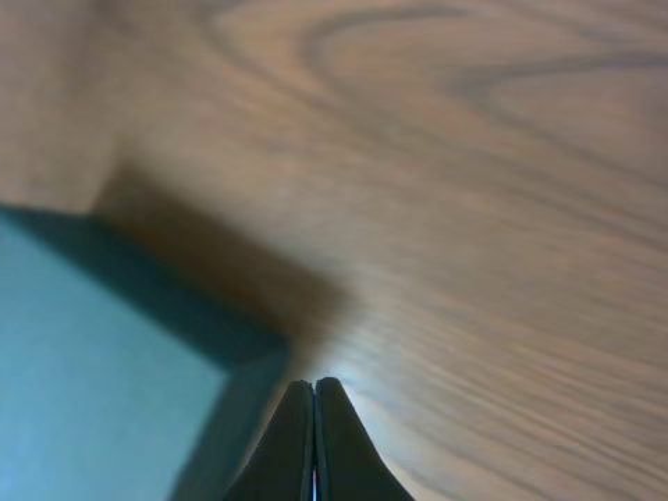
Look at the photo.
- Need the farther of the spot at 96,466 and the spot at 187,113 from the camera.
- the spot at 187,113
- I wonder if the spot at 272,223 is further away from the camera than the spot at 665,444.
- yep
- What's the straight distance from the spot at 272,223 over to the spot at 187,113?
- 10.8cm
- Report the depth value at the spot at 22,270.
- 25.6cm
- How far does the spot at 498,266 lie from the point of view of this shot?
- 26.1cm
